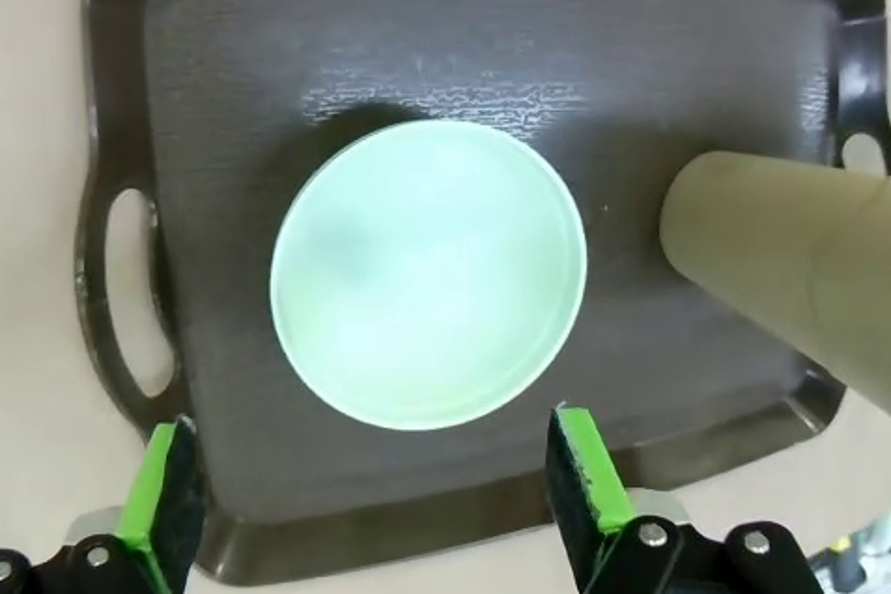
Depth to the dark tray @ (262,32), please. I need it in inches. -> 9.8 inches
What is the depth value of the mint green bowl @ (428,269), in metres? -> 0.267 metres
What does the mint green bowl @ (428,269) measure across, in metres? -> 0.113 metres
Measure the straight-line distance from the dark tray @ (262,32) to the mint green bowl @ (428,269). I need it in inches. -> 4.5 inches
